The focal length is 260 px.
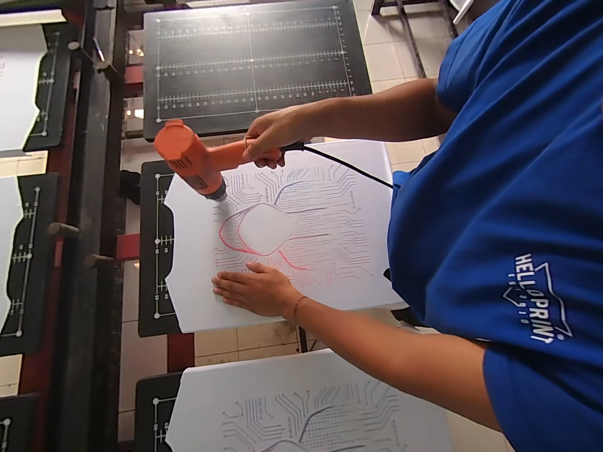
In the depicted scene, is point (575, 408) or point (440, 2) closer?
point (575, 408)

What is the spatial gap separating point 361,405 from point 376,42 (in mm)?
2301

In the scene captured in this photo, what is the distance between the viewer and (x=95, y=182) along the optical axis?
2.054 ft

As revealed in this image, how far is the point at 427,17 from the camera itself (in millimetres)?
2055

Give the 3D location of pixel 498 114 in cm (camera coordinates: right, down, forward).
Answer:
(19.1, -10.8, 24.9)

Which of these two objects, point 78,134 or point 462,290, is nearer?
point 462,290

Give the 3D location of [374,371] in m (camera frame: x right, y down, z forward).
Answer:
(0.099, 0.200, 0.354)

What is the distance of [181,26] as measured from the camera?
2.432ft

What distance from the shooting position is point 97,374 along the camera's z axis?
51.3cm

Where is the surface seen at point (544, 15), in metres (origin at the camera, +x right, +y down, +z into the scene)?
(0.202, -0.174, 0.214)

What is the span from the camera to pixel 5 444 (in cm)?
49.1

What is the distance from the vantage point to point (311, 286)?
0.562 metres

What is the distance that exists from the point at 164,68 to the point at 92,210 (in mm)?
425

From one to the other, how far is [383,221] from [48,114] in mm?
895

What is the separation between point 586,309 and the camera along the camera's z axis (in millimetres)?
182

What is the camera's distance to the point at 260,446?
19.42 inches

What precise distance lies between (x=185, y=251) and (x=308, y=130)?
38.1cm

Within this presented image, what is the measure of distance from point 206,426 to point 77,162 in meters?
0.660

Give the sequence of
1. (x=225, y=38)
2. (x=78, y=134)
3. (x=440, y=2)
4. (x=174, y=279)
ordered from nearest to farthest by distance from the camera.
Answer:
1. (x=174, y=279)
2. (x=78, y=134)
3. (x=225, y=38)
4. (x=440, y=2)

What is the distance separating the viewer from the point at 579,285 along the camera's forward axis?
18.2cm

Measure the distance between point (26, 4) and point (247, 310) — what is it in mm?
1087

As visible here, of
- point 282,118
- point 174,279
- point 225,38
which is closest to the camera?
point 282,118

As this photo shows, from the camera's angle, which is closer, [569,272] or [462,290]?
[569,272]
